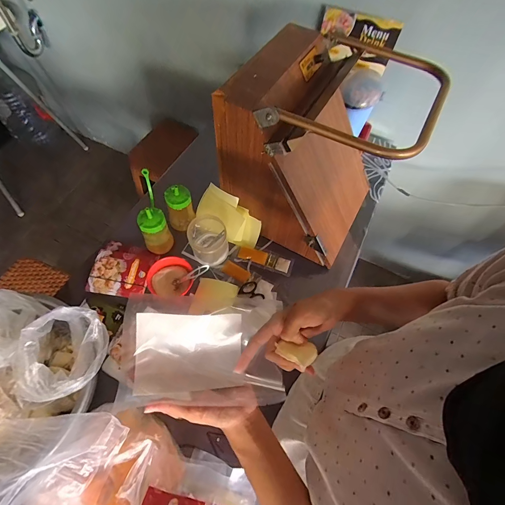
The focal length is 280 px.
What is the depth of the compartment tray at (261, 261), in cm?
73.2
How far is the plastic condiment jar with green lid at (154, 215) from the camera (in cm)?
67.1
